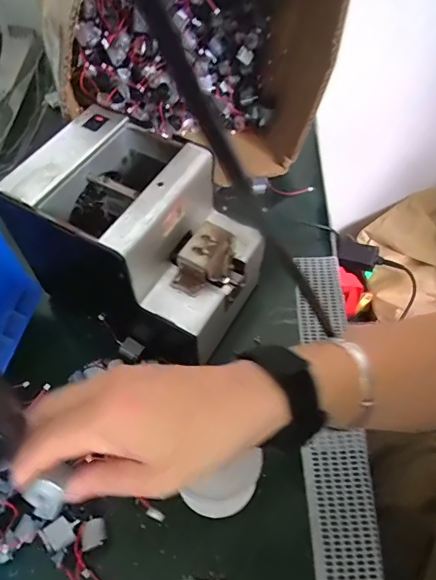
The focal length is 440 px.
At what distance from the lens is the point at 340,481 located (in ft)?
1.14

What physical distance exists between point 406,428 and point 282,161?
36.1 centimetres

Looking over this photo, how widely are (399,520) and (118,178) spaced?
40.8 cm

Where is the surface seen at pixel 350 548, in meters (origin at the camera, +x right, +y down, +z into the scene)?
(0.100, 0.196, 0.321)

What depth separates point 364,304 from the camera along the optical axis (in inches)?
36.34

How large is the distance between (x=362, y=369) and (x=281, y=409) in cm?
6.3

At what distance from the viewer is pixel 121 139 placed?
397 millimetres

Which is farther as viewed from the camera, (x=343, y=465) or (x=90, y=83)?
(x=90, y=83)

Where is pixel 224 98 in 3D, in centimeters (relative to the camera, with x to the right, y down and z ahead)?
(0.9, -23.6, 55.5)

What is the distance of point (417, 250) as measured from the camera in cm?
92.7

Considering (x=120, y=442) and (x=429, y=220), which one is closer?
(x=120, y=442)

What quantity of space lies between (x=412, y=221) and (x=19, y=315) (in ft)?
2.67

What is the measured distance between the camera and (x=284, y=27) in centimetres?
53.8

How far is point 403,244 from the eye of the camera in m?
0.94

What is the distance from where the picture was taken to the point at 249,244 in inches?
15.77

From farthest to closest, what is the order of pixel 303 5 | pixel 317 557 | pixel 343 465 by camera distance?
1. pixel 303 5
2. pixel 343 465
3. pixel 317 557

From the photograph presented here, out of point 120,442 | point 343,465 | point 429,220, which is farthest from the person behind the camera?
point 429,220

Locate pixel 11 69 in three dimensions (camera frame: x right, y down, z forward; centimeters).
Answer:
(-30.1, -32.1, 66.0)

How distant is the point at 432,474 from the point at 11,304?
410 millimetres

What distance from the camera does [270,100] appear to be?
1.946 feet

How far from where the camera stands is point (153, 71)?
0.53 metres

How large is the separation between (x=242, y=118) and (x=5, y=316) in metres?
0.38

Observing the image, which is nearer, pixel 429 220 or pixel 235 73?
pixel 235 73
